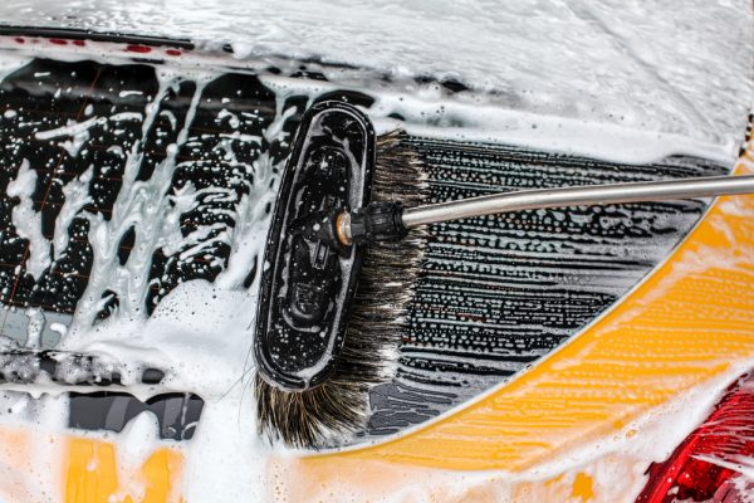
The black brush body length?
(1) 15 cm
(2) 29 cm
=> 2
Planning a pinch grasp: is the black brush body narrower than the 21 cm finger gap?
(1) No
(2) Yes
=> 2
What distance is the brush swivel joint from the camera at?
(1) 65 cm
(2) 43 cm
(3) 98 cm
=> 3
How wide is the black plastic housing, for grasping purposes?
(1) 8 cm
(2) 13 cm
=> 1
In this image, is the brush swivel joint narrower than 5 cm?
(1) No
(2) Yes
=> 2
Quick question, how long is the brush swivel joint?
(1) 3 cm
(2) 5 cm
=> 2
